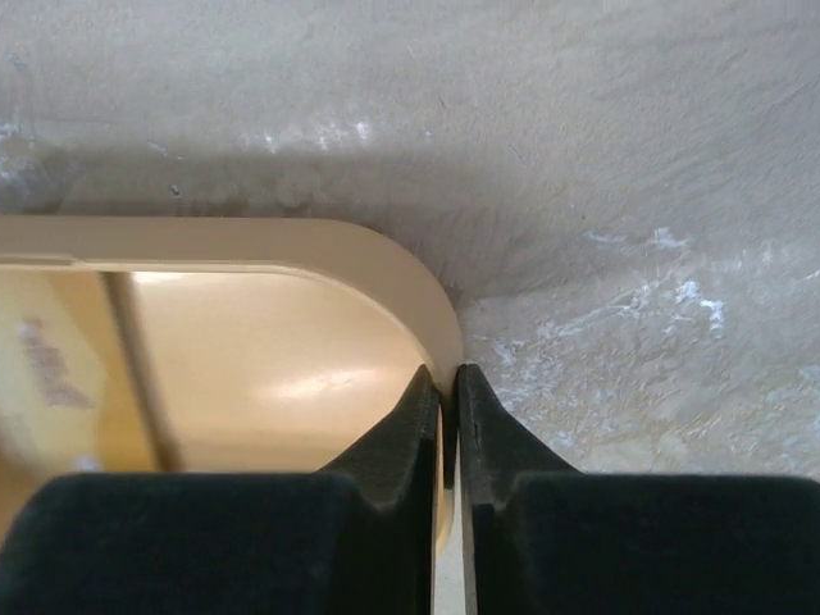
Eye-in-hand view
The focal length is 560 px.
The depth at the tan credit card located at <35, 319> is 17.0 cm.
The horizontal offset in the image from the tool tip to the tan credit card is 12.8 cm left.
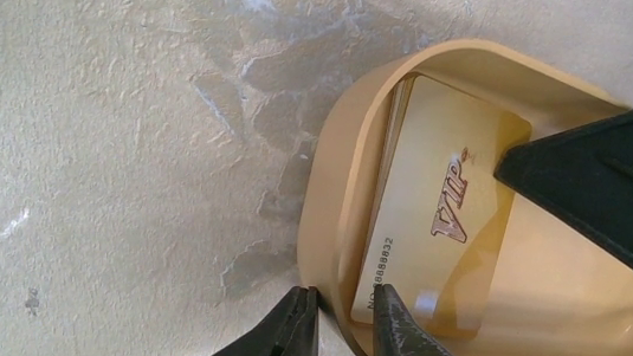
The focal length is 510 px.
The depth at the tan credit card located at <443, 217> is 18.2 cm.
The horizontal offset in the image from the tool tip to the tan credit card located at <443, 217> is 3.3 cm right.
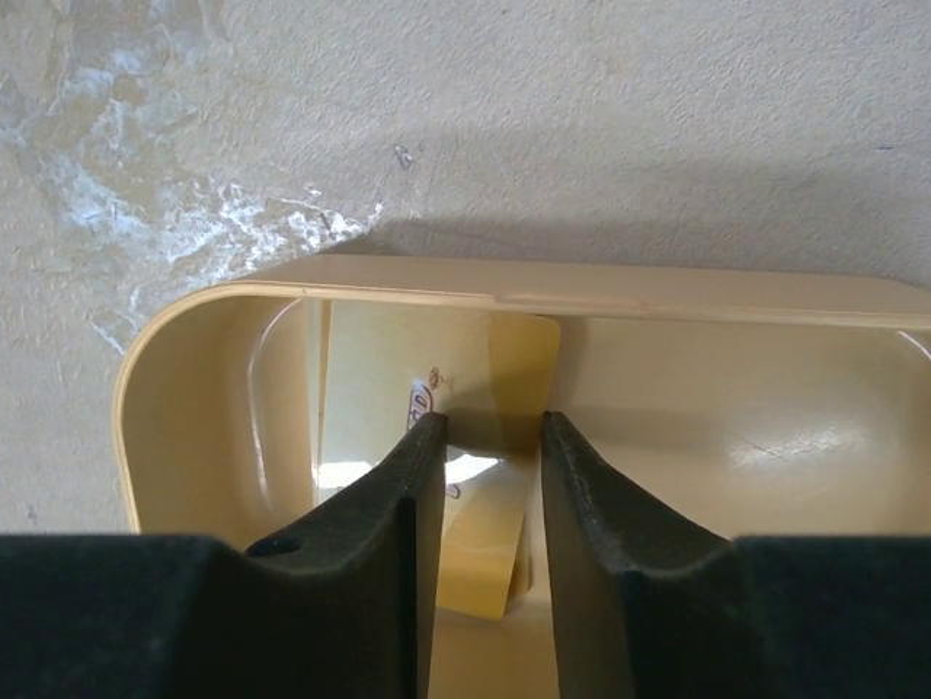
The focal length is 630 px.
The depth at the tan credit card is 15.1 cm.
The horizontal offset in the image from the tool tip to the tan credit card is 0.8 cm left.
